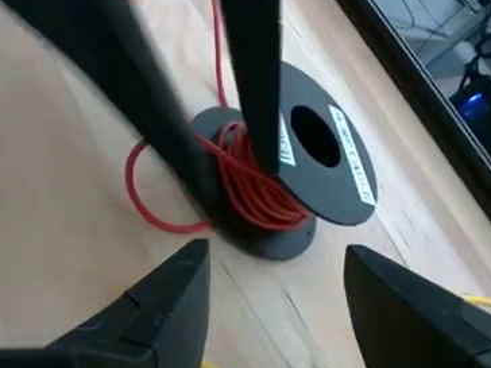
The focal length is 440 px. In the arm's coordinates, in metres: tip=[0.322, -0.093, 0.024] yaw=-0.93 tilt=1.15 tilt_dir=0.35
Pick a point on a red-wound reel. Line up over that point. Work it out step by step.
Red-wound reel: pixel (256, 197)
Going straight down, the gripper lands at: (209, 311)
Offset right in the image ≈ 0.008 m
Offset up in the image ≈ 0.038 m
Image right, in the arm's axes = (cos(yaw), sin(yaw)) = (cos(-0.93), sin(-0.93)) = (0.598, -0.802)
Image up, in the arm's axes = (-sin(yaw), cos(yaw)) = (0.802, 0.598)
Move = offset right × image right + offset up × image up = 0.008 × (0.598, -0.802) + 0.038 × (0.802, 0.598) = (0.035, 0.016) m
Goal = tip + move = (0.322, -0.093) + (0.035, 0.016) = (0.357, -0.077) m
Length of the move = √(0.035² + 0.016²) = 0.038 m
Lined up already (within 0.02 m)? 0.038 ≥ 0.02, so no
